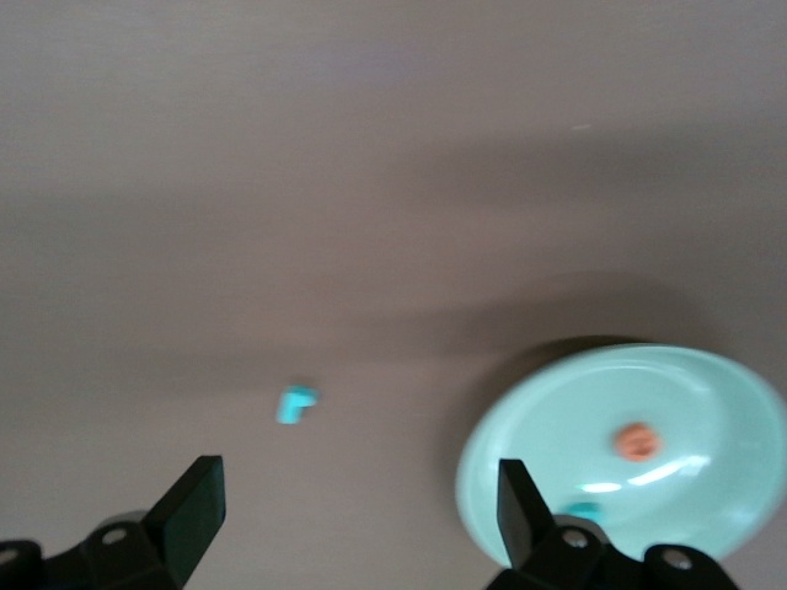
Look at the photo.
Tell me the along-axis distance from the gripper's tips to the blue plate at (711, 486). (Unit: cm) Roughly 14.0 centimeters
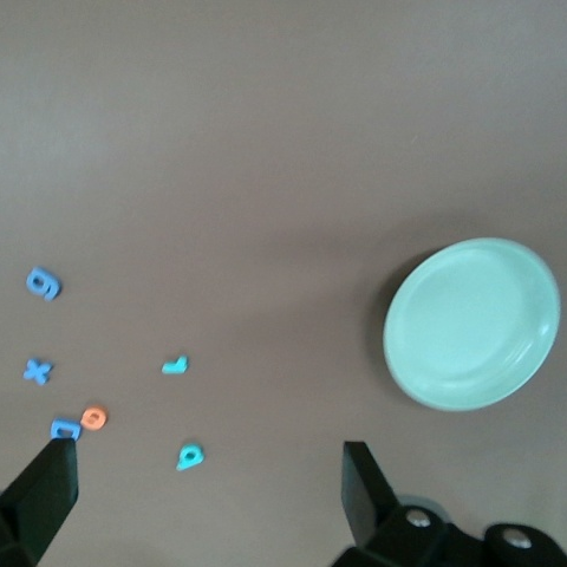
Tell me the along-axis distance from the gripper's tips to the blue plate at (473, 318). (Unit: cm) Roughly 35.1 centimeters
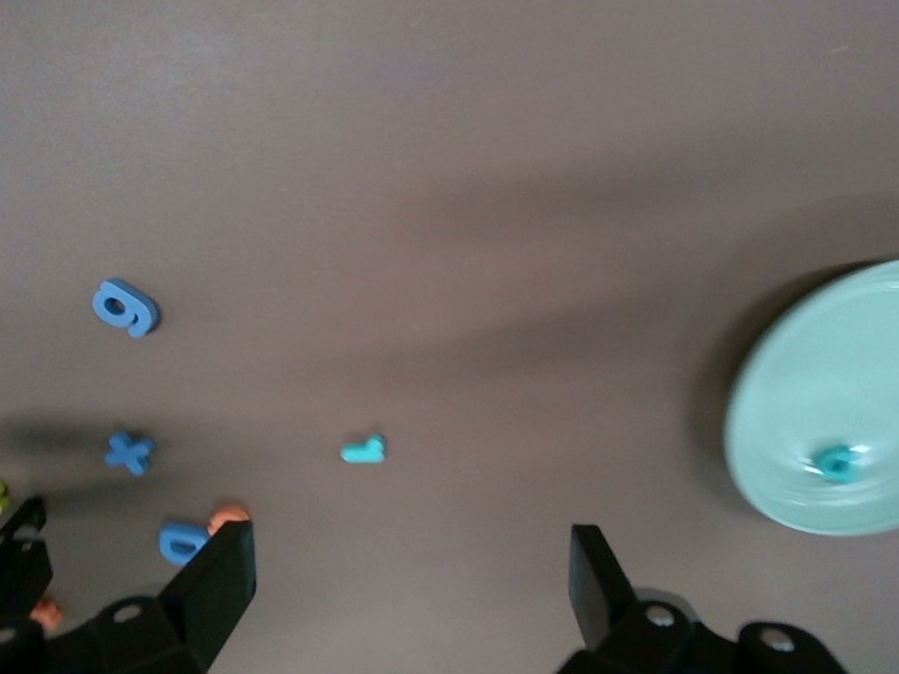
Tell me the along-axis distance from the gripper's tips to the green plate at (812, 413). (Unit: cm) Roughly 19.3 centimeters
